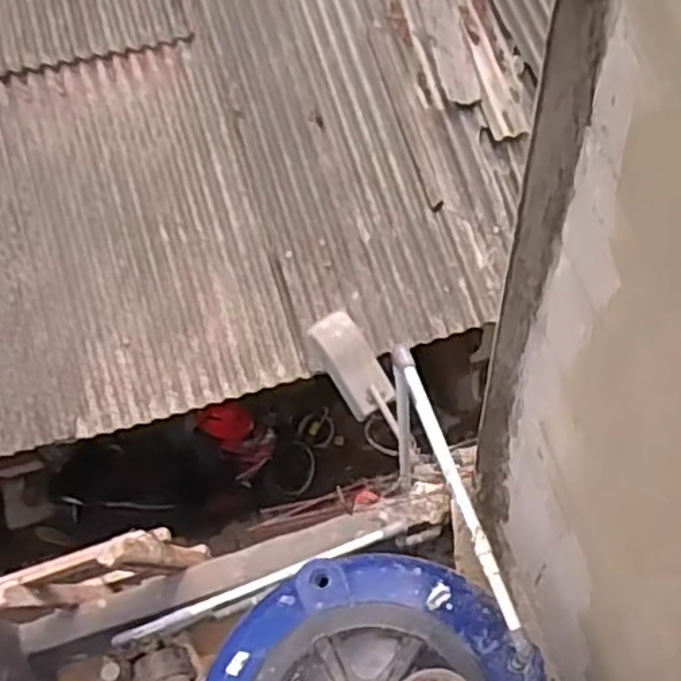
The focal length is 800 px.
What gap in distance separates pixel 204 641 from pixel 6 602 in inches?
18.97

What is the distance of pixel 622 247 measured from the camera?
0.905m

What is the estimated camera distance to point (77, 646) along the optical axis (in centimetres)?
205.6

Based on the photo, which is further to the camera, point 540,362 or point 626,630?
point 540,362

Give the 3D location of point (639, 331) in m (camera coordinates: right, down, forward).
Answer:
(0.343, -0.008, 0.896)

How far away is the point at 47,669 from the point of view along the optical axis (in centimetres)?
202.0

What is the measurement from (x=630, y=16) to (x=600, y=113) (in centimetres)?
12.2

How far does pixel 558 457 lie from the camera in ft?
4.360

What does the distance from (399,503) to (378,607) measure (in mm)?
792

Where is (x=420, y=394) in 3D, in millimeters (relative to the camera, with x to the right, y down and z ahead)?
(153, 108, 1500)

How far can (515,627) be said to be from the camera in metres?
1.240

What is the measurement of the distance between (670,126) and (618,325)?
268 mm

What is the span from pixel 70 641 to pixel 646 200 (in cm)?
179.3

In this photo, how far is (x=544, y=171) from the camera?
3.560 ft

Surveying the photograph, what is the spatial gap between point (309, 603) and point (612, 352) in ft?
2.368

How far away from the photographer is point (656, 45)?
2.475 ft

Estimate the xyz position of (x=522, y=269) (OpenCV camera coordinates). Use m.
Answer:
(0.292, -0.105, 1.285)

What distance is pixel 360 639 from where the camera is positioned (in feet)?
4.392

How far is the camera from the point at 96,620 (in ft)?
6.649
